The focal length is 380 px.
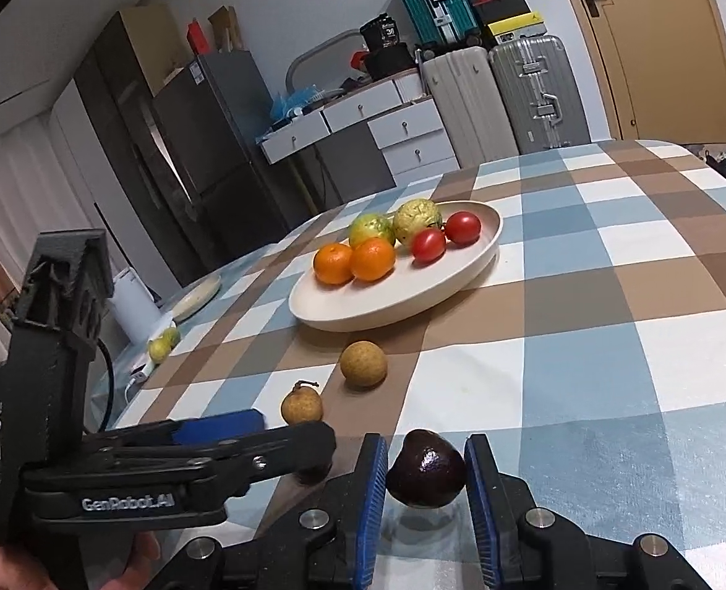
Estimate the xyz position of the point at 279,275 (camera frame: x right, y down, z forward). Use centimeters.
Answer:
(-11.9, -2.9, 53.0)

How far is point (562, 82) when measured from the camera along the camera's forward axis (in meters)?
1.39

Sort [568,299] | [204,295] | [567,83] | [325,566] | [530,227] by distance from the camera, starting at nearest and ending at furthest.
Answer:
[325,566] → [568,299] → [530,227] → [204,295] → [567,83]

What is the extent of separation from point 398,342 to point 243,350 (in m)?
0.18

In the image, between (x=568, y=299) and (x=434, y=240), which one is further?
(x=434, y=240)

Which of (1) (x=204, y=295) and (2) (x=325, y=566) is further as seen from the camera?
(1) (x=204, y=295)

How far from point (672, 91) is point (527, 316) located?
2564 millimetres

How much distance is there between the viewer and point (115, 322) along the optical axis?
4.135ft

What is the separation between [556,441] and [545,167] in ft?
1.45

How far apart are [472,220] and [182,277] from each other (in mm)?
3359

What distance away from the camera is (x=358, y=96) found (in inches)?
70.94

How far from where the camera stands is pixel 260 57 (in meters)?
2.29

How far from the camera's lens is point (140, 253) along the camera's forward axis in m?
3.12

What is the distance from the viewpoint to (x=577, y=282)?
0.23m

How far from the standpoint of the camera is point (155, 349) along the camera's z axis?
0.79 metres

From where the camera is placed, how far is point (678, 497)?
0.09m

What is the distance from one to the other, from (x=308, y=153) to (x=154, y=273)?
6.166ft

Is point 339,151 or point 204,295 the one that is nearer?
point 204,295

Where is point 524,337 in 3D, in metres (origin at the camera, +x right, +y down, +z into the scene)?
(0.094, 0.024, 0.208)

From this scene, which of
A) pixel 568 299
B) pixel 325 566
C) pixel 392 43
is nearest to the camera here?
pixel 325 566

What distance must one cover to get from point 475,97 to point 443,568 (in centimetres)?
189.1

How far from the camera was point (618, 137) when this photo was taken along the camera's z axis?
1857 mm

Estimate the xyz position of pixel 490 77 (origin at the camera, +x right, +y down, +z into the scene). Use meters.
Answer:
(0.543, -1.057, 1.518)
